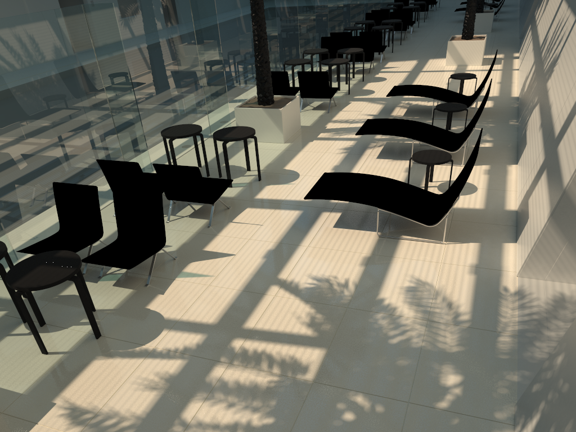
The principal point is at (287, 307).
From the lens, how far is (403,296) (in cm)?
523

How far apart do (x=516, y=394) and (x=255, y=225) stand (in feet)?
13.4

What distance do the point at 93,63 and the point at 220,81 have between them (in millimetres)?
3077

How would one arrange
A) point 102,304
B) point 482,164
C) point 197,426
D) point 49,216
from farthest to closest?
point 482,164 → point 49,216 → point 102,304 → point 197,426

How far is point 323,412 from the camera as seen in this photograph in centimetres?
400

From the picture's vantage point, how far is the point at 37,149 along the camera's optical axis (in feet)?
20.8

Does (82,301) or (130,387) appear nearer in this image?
(130,387)

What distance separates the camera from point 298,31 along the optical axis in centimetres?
1383

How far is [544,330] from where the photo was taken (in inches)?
182

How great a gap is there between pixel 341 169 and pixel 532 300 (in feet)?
14.0

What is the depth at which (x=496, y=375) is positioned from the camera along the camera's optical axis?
420 centimetres

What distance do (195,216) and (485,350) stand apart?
4.49 m

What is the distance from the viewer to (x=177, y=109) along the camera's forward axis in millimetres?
9042

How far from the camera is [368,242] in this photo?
20.4 ft

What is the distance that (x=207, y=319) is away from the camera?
16.8 ft

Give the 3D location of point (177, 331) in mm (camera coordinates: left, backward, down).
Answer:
(1128, -5006, 243)

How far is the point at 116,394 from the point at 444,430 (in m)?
2.78

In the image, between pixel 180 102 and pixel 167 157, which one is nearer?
pixel 167 157

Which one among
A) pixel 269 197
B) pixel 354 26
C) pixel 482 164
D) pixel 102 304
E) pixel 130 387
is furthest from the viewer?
pixel 354 26

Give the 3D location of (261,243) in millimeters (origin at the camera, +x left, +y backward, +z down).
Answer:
(340, -6372, -824)

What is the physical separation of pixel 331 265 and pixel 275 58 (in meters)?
8.05

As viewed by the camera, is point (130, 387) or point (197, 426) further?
point (130, 387)

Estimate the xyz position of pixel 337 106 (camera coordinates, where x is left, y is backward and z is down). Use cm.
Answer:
(-117, -1153, -472)
